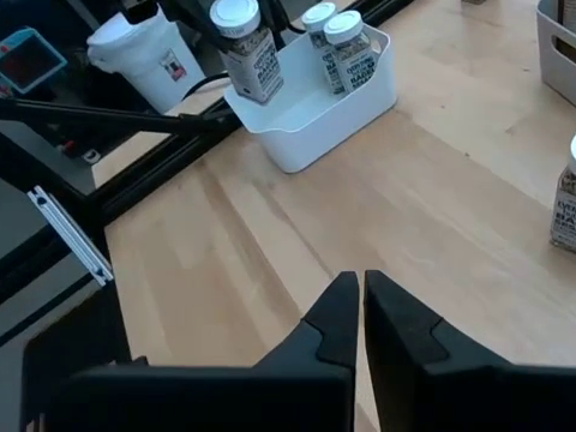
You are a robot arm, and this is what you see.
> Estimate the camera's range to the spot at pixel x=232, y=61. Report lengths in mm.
Roughly 383 mm from the viewpoint.
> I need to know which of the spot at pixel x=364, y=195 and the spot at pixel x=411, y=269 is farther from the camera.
The spot at pixel x=364, y=195 is the farther one.
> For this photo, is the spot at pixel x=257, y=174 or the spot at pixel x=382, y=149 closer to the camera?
The spot at pixel x=382, y=149 is the nearer one.
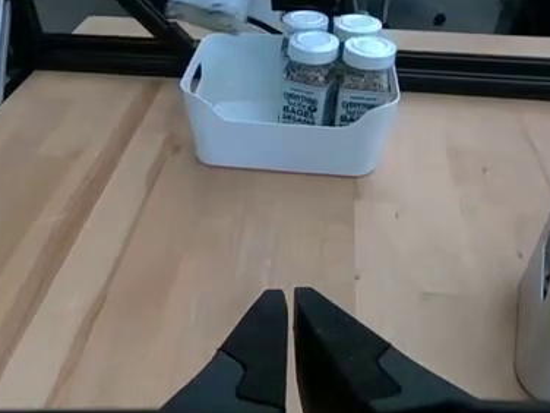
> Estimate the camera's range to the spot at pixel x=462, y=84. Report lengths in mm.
Roughly 586 mm from the viewpoint.
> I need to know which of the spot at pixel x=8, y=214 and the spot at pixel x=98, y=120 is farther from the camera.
The spot at pixel x=98, y=120 is the farther one.
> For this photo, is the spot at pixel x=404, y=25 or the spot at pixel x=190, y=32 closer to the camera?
The spot at pixel x=190, y=32 is the nearer one.
